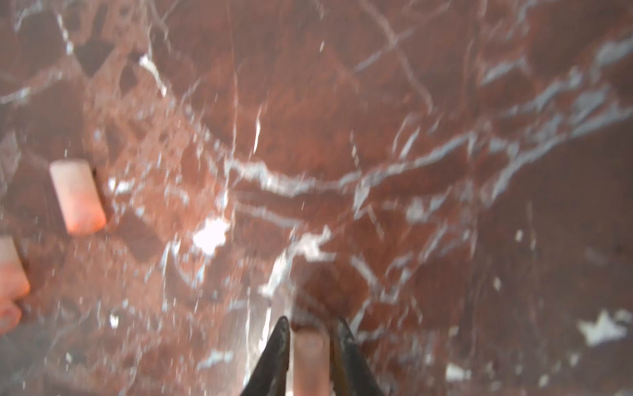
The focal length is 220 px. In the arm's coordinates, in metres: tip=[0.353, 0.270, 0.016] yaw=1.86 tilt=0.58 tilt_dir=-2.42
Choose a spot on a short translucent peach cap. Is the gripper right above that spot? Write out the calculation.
Short translucent peach cap: pixel (310, 356)
Where the gripper would land: (309, 320)
Gap right in the image ≈ 0.001 m
Gap up in the image ≈ -0.014 m
Image right, in the arm's axes = (cos(yaw), sin(yaw)) = (cos(1.86), sin(1.86)) = (-0.285, 0.958)
Image up, in the arm's axes = (-sin(yaw), cos(yaw)) = (-0.958, -0.285)
Move = gap right × image right + gap up × image up = 0.001 × (-0.285, 0.958) + (-0.014) × (-0.958, -0.285) = (0.013, 0.005) m
New position = tip + move = (0.353, 0.270) + (0.013, 0.005) = (0.366, 0.275) m
Length of the move = √(0.013² + 0.005²) = 0.014 m
Lined up (within 0.02 m)? 0.014 < 0.02, so yes
